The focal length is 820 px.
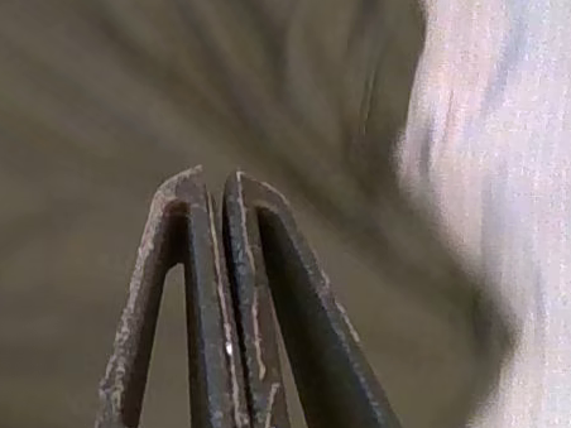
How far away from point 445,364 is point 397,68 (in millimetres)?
142

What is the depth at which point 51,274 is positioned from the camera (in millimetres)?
381

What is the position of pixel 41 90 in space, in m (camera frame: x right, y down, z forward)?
(-0.123, -0.062, 0.394)

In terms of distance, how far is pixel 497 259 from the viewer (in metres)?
0.401

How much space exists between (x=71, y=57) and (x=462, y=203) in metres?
0.204

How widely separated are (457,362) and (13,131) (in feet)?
0.781

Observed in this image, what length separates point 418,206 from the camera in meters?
0.400

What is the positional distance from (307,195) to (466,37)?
0.366 ft

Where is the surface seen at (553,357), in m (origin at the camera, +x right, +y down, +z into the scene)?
(0.120, 0.066, 0.397)

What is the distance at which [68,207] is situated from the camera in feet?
1.268

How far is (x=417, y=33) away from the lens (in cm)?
41.4

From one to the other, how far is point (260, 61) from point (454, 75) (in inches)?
3.69

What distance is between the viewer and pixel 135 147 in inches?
15.51

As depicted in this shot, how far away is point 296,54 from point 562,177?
0.138 metres

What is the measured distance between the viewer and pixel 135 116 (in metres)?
0.396

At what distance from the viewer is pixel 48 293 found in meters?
0.380

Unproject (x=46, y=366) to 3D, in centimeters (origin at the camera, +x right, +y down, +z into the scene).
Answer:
(-11.5, 7.3, 37.6)

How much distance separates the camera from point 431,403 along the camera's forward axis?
384 mm
